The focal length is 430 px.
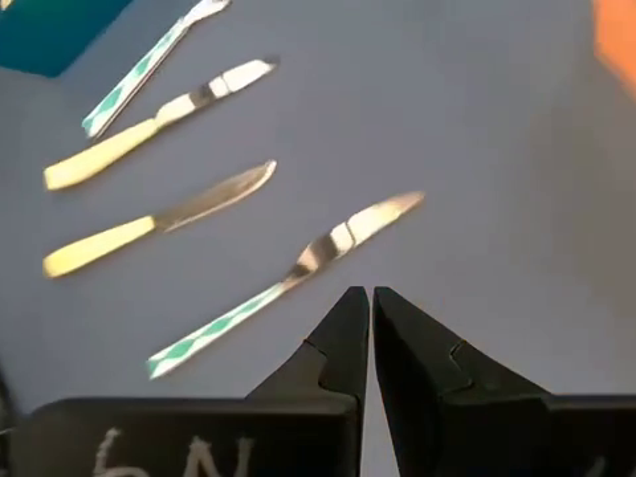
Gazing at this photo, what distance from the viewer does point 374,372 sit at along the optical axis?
10.36 inches

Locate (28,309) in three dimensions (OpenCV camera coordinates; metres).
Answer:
(-0.253, 0.062, 0.386)

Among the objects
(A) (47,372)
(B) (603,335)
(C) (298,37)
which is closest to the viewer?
(B) (603,335)

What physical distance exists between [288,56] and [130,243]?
0.186m

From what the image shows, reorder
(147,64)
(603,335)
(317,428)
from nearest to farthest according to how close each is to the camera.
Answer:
(317,428) → (603,335) → (147,64)

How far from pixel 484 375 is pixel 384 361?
29 mm

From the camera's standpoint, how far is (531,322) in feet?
0.755

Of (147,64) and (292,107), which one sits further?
(147,64)

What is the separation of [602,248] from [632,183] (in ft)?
0.119

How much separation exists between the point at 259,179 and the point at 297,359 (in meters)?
0.241

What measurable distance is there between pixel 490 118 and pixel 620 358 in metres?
0.145

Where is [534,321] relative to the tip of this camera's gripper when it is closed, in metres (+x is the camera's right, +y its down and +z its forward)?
(0.103, 0.027, 0.121)

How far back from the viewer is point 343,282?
0.273m

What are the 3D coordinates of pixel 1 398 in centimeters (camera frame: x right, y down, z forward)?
(-27.9, 14.1, 39.0)

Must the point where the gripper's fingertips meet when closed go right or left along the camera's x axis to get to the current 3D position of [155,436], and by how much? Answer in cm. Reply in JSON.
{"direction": "left", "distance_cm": 2.8}

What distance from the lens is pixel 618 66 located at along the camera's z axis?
209mm

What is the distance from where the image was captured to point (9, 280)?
1.303 feet

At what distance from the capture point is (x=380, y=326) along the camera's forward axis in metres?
0.092

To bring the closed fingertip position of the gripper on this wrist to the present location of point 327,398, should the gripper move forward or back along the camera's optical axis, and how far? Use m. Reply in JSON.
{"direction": "back", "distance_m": 0.052}

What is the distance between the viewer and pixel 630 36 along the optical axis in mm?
174

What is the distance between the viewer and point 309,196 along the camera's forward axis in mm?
284

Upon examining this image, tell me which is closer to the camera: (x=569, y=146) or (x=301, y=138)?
(x=569, y=146)

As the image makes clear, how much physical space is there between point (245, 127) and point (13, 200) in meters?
0.247

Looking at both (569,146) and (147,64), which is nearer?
(569,146)

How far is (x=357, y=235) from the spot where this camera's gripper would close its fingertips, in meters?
0.163

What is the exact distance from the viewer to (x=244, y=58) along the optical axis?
30.6 centimetres

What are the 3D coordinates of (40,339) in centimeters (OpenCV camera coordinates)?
(-23.9, 8.7, 38.0)
